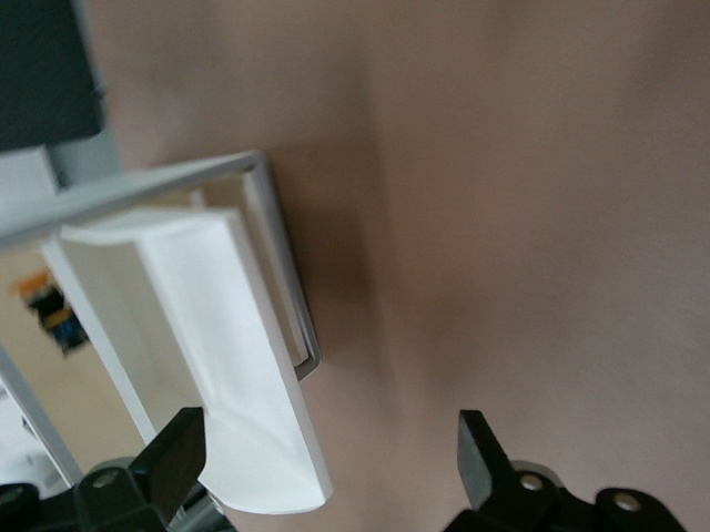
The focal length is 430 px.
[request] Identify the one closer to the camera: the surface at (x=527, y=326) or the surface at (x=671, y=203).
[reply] the surface at (x=671, y=203)
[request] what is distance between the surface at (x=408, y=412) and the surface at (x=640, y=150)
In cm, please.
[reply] 34.7 cm
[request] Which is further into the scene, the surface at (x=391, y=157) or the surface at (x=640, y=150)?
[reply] the surface at (x=391, y=157)
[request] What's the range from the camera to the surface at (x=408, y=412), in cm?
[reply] 48.0 cm
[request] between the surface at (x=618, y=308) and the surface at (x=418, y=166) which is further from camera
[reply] the surface at (x=418, y=166)
